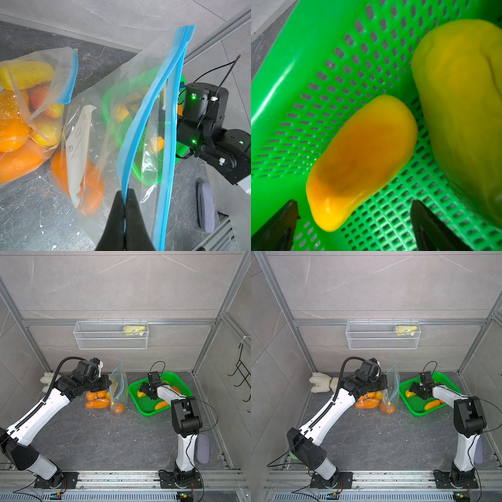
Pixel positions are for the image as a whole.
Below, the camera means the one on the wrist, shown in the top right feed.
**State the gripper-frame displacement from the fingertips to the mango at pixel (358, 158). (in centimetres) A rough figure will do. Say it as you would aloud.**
Right by zero centimetres / up by three centimetres / forward by one centimetre

